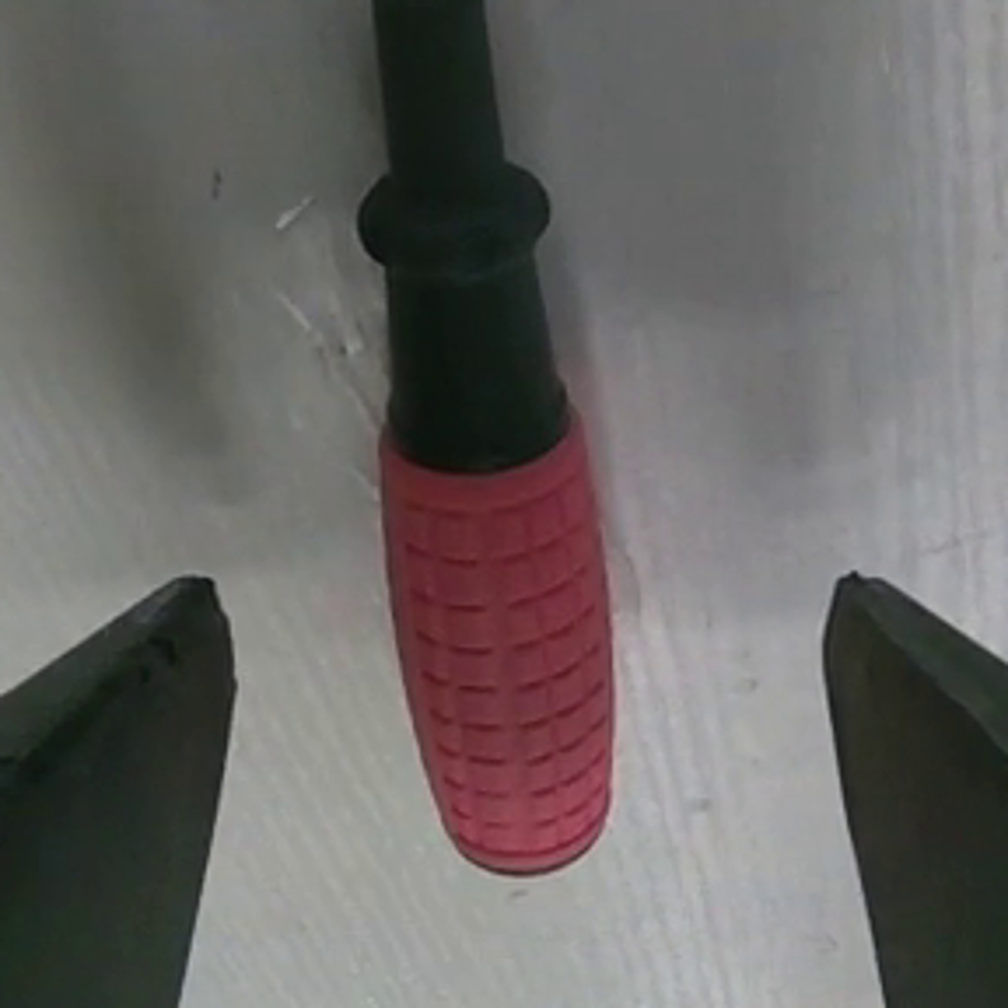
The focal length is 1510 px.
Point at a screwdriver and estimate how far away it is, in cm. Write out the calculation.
Position in the image: (484, 474)
Opposite edges: (358, 229), (546, 204)
Size in the image = sqrt((546 - 358)^2 + (229 - 204)^2) = 190 px
Actual size ≈ 1.6 cm
Depth = focal length * actual size / size in the image = 1510 * 1.6 / 190 = 12.7 cm
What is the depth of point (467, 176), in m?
0.125
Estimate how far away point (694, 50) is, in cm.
12.8
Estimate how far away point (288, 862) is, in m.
0.197
